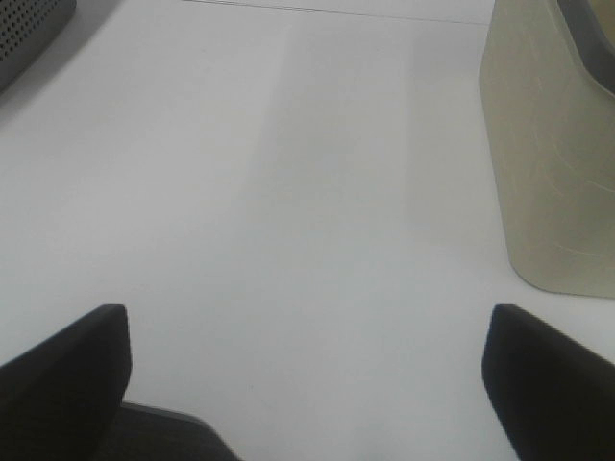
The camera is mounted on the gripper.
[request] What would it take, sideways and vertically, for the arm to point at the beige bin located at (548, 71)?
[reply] right by 0.171 meters, up by 0.045 meters
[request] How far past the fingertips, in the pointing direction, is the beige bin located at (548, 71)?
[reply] 0.244 meters
